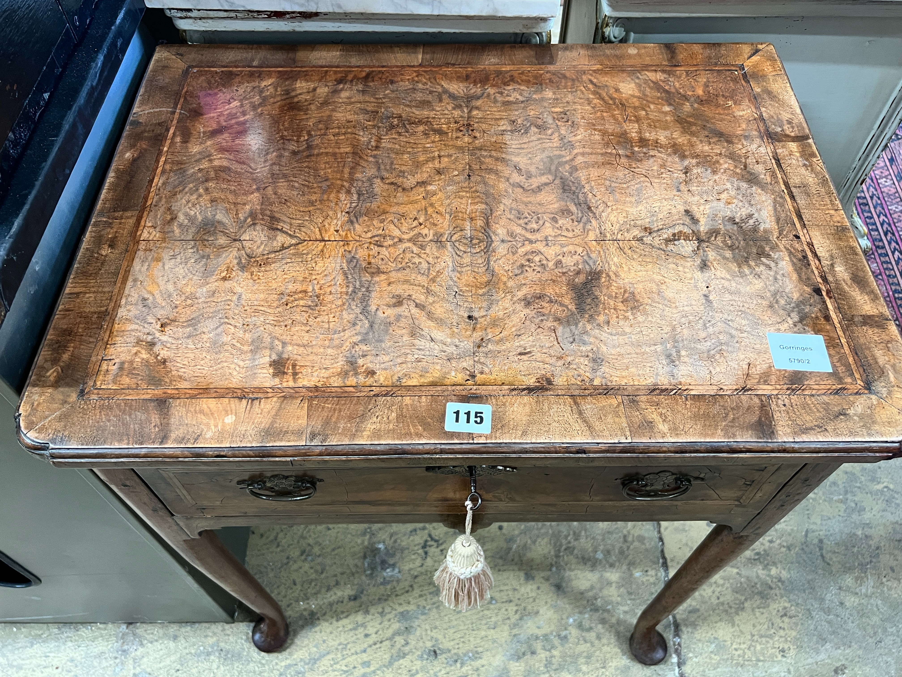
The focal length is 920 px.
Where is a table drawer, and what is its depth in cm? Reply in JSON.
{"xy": [491, 487], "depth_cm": 87.6}
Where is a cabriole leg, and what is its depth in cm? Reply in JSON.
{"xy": [716, 560], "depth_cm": 96.9}
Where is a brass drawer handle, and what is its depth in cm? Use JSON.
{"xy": [281, 487], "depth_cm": 85.4}
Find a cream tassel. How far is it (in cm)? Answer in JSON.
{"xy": [464, 571], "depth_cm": 88.4}
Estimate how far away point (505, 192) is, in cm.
91.7
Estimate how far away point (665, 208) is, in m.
0.899
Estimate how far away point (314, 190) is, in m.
0.918
